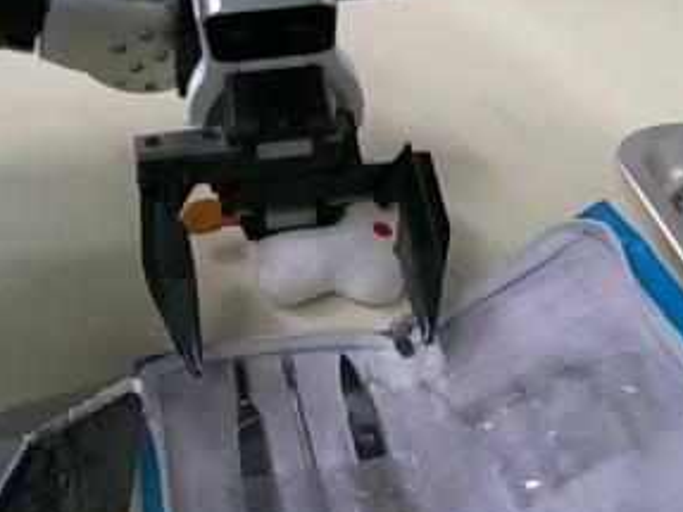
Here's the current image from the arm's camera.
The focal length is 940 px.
From where this photo was taken, how far away is point x=293, y=201 in metres? A rough figure will do. Format: JSON
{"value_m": 0.34}
Measure the white toy near x=322, y=258 to point x=439, y=506, straight line. (Unit: metres) A rough figure will do. Format: JSON
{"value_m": 0.12}
Check whether the distance from the camera to the white toy near x=322, y=258 exceeds 0.52 metres. Format: JSON
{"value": false}
How far back from the lens is point x=172, y=127 in metres? A rough figure will do. Format: JSON
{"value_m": 0.45}
